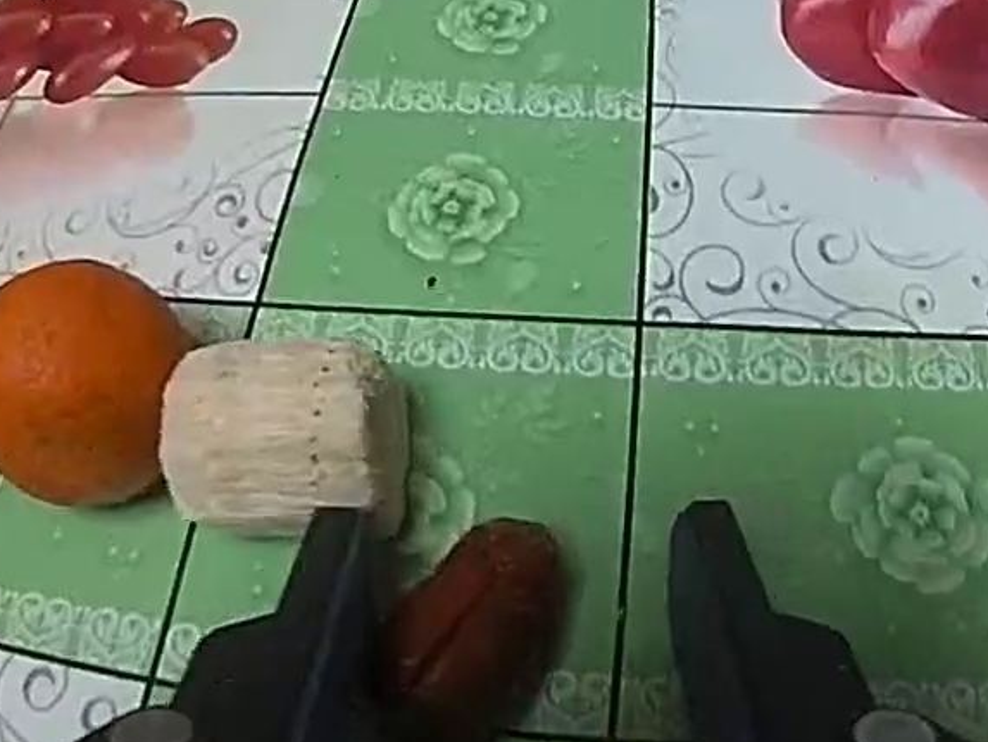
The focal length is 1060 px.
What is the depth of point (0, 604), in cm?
12.7
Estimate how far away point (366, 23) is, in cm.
19.8
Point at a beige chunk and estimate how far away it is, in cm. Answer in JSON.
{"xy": [285, 439], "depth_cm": 11.7}
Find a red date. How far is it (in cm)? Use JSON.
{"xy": [473, 627], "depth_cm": 11.0}
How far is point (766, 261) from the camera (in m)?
0.154
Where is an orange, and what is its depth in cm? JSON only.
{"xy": [71, 380], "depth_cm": 11.9}
